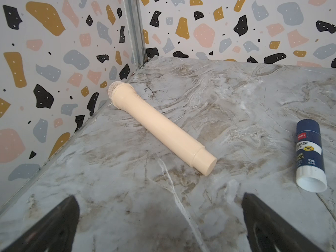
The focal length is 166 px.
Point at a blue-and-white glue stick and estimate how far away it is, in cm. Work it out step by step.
Location: (310, 154)
Edges: (303, 119), (313, 192)
Apparent size = √((313 − 303)² + (192 − 119)²) = 74 px
Actual size ≈ 9.5 cm
Depth = focal length × actual size / apparent size = 166 × 9.5 / 74 = 21.3 cm
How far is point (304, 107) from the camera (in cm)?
28.9
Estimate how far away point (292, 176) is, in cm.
20.1
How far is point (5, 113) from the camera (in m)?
0.246
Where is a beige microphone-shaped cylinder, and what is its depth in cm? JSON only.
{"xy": [161, 130], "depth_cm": 24.0}
